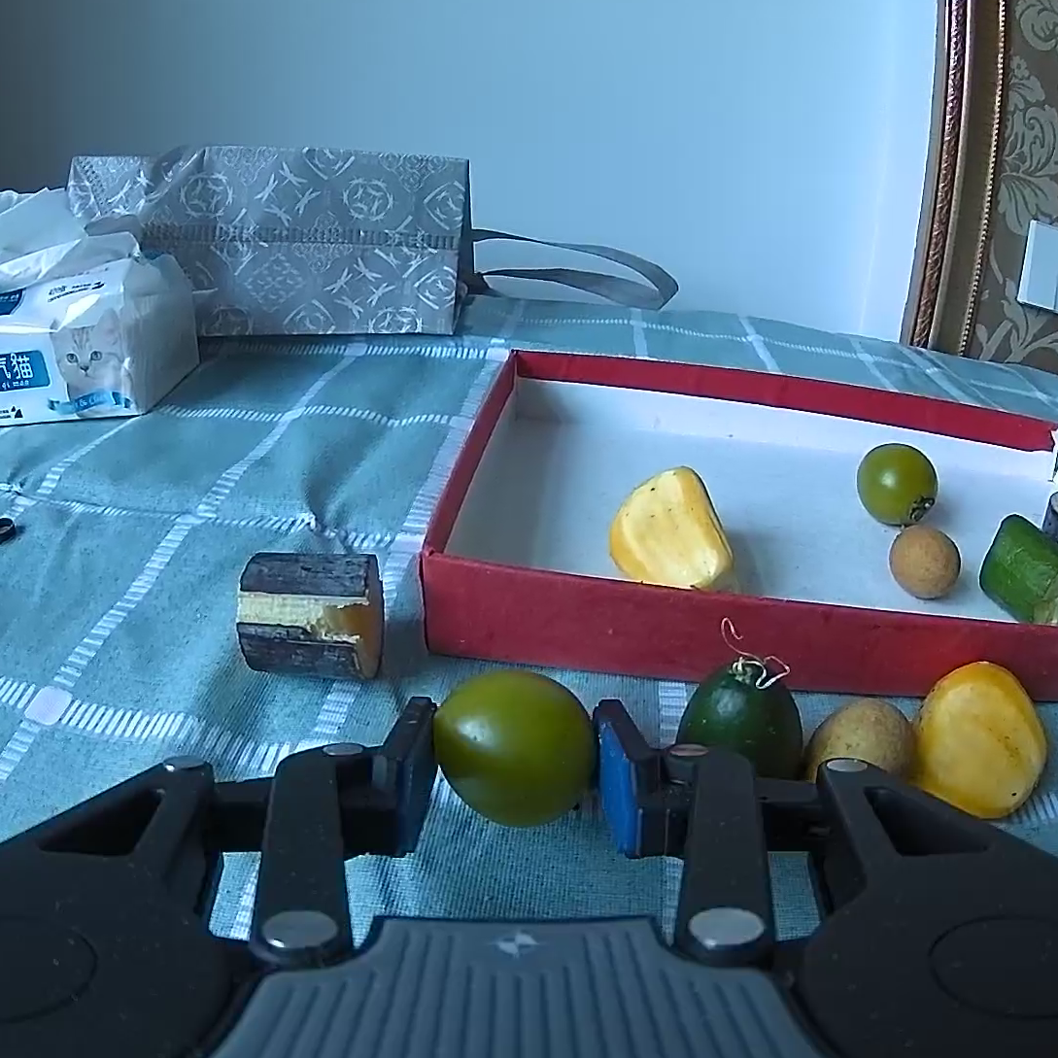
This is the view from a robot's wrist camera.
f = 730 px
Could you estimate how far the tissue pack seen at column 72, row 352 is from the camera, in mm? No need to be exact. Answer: 322 mm
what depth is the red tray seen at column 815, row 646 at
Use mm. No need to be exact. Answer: 185 mm
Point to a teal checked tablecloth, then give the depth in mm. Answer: column 136, row 475, 292 mm
